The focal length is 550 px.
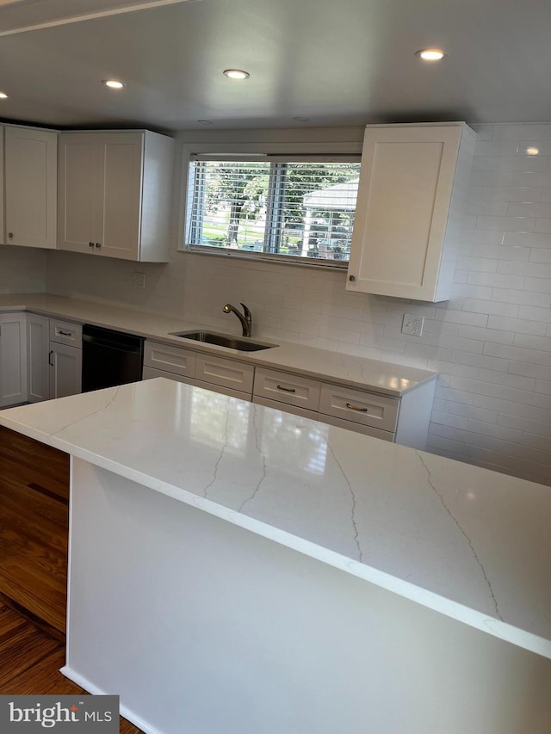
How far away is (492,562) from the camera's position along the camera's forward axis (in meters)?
1.11

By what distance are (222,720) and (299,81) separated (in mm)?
2487

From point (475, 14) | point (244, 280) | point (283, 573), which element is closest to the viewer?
point (283, 573)

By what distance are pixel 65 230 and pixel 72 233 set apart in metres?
0.10

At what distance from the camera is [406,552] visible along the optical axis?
1.11m

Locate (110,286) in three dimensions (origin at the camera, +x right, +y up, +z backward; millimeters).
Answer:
(-1390, 682, -4605)

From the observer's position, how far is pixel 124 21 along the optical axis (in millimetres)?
1958

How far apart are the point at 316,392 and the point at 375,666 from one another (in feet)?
5.89

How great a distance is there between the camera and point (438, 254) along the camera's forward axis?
2.80 m

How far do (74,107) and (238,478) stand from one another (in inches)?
127

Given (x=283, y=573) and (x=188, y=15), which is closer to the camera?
(x=283, y=573)

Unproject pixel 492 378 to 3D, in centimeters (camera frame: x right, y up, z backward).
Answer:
(119, -6, -301)

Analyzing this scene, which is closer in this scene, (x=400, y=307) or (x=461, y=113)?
(x=461, y=113)

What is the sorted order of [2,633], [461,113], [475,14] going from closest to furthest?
[475,14]
[2,633]
[461,113]

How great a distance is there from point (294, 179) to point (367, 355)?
50.0 inches

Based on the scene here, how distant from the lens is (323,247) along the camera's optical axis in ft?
11.6

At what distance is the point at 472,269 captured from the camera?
302cm

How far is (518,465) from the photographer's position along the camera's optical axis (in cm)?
298

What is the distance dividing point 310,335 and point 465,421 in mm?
1121

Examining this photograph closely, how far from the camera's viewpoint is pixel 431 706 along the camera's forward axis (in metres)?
1.20

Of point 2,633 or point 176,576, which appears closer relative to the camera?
point 176,576

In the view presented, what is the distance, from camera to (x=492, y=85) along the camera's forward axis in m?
2.28

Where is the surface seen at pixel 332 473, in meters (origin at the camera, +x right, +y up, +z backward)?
(0.16, -0.29, -1.48)
